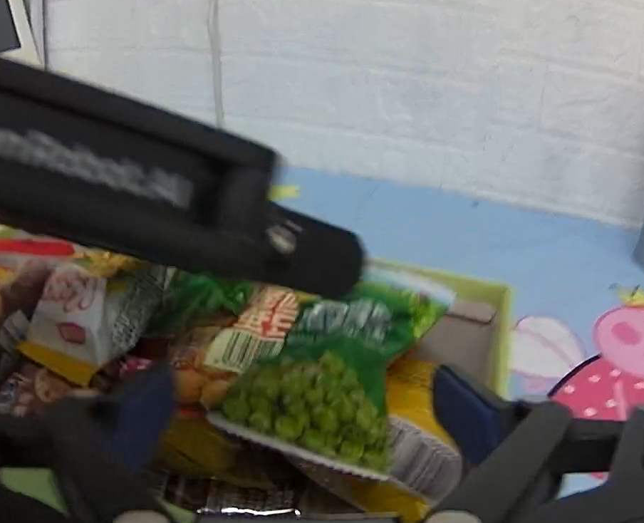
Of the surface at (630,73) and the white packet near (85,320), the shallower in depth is the white packet near (85,320).
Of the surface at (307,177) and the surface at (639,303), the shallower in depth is the surface at (639,303).
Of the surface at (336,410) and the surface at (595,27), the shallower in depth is the surface at (336,410).
